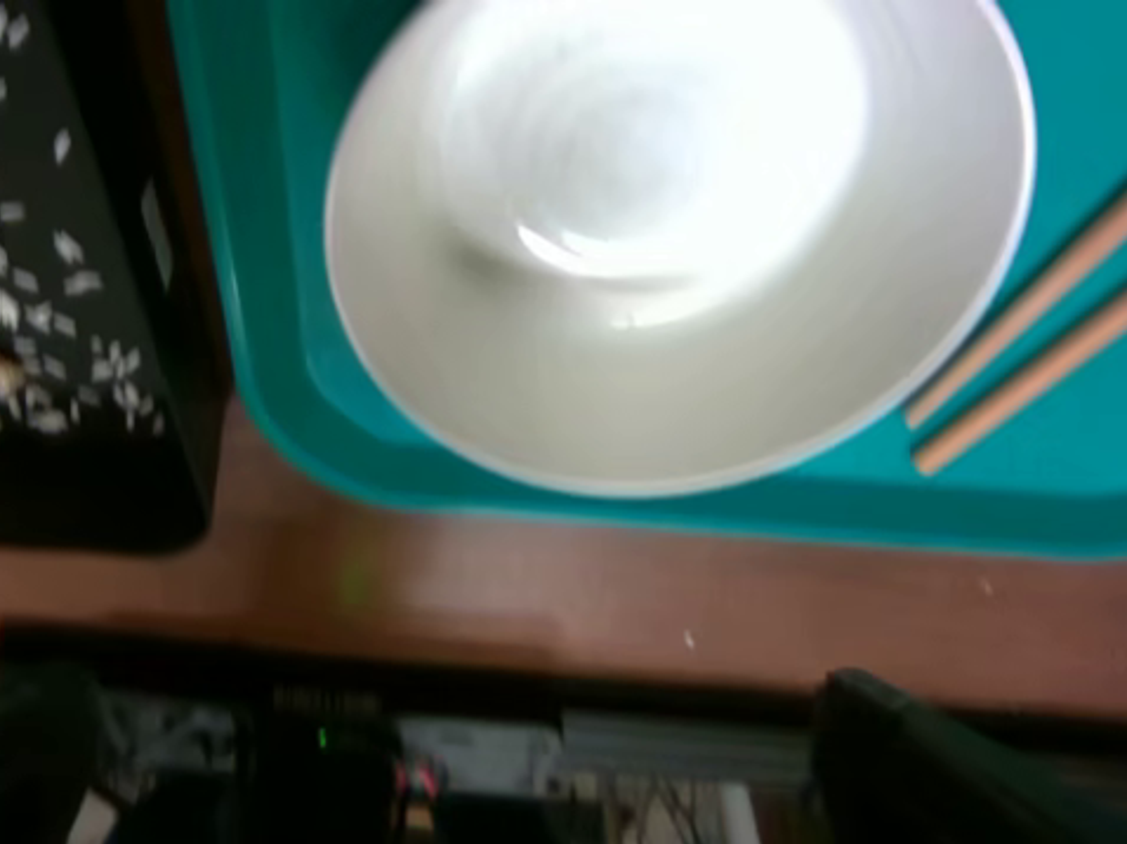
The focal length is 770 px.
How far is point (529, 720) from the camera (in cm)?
32.4
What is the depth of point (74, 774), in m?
0.090
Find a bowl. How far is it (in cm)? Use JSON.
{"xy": [680, 196], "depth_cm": 17.3}
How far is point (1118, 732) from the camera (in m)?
0.346
